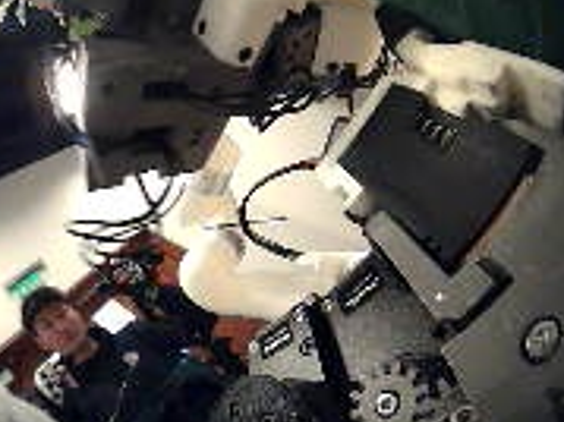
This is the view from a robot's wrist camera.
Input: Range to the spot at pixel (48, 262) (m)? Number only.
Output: 1.29
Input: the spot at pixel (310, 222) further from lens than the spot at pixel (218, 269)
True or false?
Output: true
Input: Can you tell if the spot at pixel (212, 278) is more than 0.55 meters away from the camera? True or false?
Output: false
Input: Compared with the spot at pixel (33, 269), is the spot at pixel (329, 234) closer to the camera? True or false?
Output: false
